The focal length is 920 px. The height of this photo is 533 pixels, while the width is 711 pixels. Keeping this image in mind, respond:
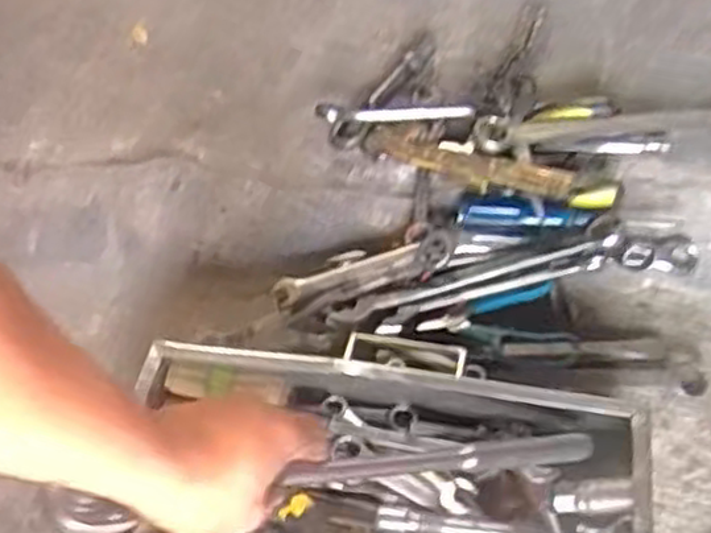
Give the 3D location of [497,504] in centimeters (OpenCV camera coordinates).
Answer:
(11.5, 19.2, 74.3)

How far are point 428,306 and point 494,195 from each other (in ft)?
0.410

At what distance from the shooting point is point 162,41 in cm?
102.1

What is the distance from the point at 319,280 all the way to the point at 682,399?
34.0 cm

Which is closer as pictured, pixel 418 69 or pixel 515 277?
pixel 515 277

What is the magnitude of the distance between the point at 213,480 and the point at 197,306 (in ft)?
1.391

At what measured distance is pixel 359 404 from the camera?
789 mm

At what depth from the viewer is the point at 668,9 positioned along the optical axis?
989 millimetres

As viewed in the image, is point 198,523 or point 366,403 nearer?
point 198,523

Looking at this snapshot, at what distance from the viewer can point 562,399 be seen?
0.702 m

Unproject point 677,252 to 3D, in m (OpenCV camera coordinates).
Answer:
(0.302, -0.013, 0.856)

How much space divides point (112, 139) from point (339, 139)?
9.01 inches

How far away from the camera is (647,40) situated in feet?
3.193

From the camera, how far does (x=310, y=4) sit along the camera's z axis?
102.3 centimetres

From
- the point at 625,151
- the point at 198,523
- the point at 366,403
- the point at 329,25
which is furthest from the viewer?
the point at 329,25

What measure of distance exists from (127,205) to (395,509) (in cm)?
40.0

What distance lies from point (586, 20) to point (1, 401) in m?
0.813

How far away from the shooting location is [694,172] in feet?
2.892

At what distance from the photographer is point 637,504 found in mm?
688

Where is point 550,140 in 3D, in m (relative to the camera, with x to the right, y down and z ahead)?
(0.185, -0.119, 0.867)

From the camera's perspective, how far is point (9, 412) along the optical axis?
0.366 m

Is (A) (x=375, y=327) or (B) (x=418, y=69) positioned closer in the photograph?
(A) (x=375, y=327)

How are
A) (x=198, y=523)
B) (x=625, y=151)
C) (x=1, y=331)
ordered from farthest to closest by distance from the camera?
1. (x=625, y=151)
2. (x=198, y=523)
3. (x=1, y=331)
